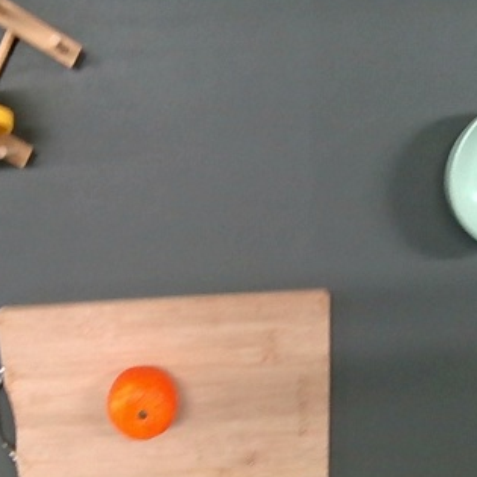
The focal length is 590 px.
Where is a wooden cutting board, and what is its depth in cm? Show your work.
Position in the image: (247, 355)
Opposite edges: (12, 414), (328, 397)
Span in the image = sqrt((328 - 12)**2 + (414 - 397)**2) = 316 px
Actual span ~ 32.7 cm
Distance from the camera = focal length * actual span / span in the image = 590 * 32.7 / 316 = 61.1 cm
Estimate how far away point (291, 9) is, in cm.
52.0
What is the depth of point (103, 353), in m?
0.59
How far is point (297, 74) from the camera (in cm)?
53.4
